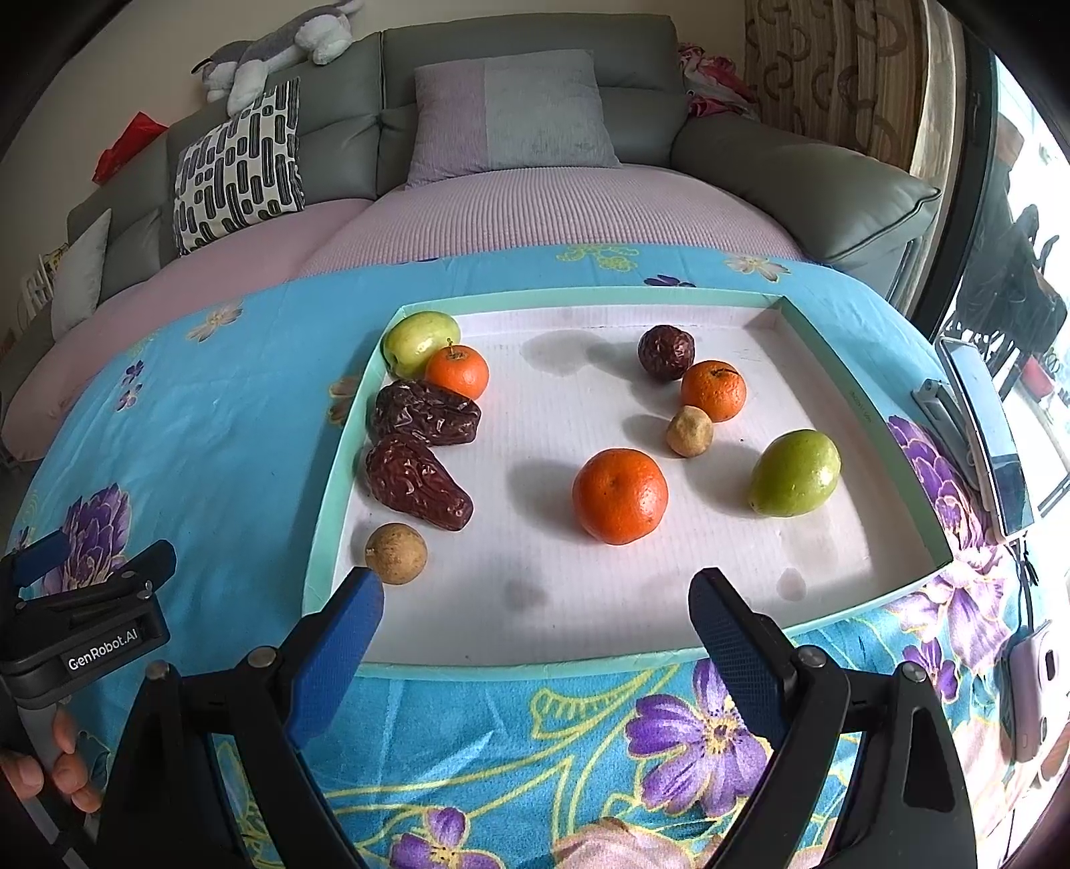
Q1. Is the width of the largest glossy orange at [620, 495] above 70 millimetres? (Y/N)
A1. N

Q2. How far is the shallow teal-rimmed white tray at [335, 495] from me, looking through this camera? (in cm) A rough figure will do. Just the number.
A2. 17

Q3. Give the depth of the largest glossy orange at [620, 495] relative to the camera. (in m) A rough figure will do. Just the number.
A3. 0.15

